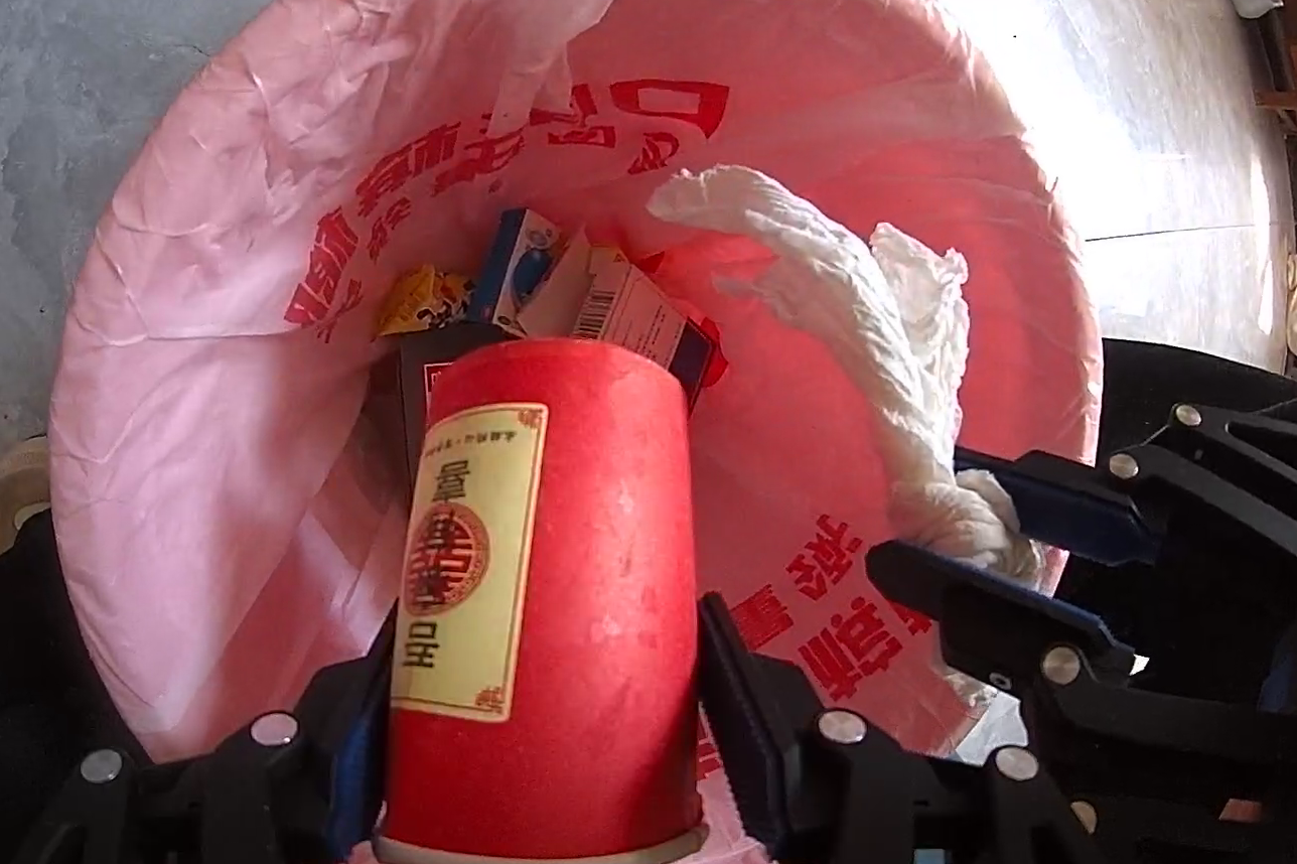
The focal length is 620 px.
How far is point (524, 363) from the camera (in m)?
0.103
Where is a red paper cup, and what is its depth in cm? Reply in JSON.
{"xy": [542, 718], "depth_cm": 7.9}
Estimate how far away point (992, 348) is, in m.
0.153
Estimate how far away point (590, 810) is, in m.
0.075
